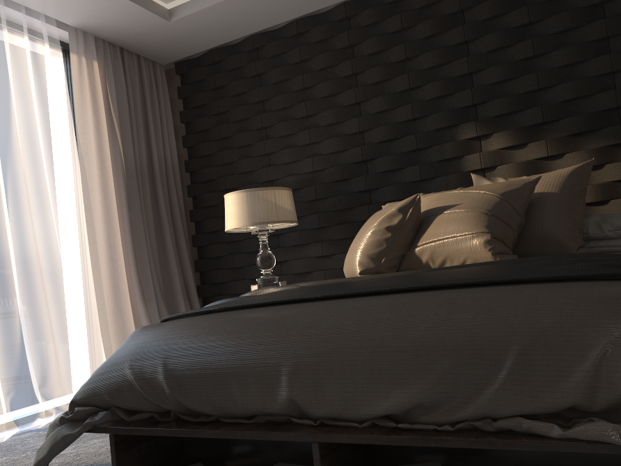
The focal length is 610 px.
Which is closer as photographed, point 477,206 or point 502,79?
point 477,206

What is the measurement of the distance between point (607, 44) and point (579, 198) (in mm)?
1056

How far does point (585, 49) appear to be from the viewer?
10.8 feet

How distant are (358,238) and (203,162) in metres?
2.33

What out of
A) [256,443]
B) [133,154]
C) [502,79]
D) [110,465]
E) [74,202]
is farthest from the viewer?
[133,154]

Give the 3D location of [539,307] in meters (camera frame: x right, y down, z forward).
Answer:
(0.56, 0.18, 1.45)

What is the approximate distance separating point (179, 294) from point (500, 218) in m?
2.74

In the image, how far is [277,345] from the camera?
1800mm

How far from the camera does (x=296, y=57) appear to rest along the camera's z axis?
4.37 m

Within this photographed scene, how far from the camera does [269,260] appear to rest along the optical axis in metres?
3.88

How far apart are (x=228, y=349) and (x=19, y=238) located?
2.32 meters

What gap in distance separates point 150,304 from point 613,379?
363 centimetres

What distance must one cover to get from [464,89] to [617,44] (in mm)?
900

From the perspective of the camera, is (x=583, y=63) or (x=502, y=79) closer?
(x=583, y=63)

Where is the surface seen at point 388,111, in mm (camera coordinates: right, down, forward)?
(515, -801, 4014)

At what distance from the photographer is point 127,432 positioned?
2036mm

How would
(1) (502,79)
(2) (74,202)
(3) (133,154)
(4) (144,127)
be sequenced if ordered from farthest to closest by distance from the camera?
1. (4) (144,127)
2. (3) (133,154)
3. (2) (74,202)
4. (1) (502,79)

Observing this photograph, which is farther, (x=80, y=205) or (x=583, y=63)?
(x=80, y=205)

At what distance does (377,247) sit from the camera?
2.78 meters

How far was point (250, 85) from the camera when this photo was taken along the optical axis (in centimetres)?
463

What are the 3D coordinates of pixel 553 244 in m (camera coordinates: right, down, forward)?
(1.11, 0.05, 2.70)

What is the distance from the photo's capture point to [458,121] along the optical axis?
3.72 meters

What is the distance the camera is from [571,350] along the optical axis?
1.33m
